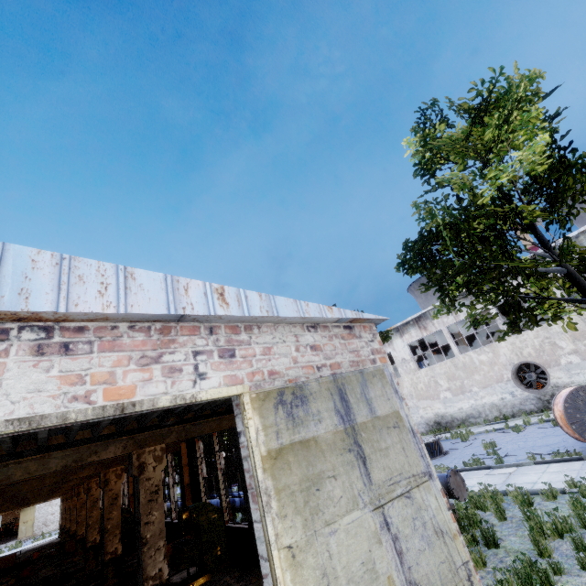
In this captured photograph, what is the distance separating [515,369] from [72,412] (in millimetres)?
26473

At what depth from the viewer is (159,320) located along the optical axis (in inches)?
144

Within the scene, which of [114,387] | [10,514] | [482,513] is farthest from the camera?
[10,514]

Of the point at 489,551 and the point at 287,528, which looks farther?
the point at 489,551

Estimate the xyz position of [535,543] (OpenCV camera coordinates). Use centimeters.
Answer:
(469, 485, 568)

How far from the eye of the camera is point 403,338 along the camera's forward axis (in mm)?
28812

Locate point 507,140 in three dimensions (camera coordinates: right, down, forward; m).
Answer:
(5.58, -3.96, 7.61)

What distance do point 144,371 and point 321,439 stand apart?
2449mm

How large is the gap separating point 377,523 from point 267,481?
1.60m

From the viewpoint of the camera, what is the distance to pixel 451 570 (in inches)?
152

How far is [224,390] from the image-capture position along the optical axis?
3.77m

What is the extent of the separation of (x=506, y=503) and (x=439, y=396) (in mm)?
18900

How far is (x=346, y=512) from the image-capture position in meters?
3.66

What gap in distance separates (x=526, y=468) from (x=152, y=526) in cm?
1251

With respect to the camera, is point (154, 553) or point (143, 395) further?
point (154, 553)

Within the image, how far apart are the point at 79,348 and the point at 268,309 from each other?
242cm

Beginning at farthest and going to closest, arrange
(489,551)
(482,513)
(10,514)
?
(10,514), (482,513), (489,551)

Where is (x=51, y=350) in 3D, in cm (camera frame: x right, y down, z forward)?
(-243, 58, 295)

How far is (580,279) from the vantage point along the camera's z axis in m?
6.84

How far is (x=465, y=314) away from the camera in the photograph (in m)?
24.6

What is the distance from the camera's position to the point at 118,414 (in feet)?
9.83

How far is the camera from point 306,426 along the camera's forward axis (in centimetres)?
399

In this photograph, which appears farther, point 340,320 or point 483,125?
point 483,125
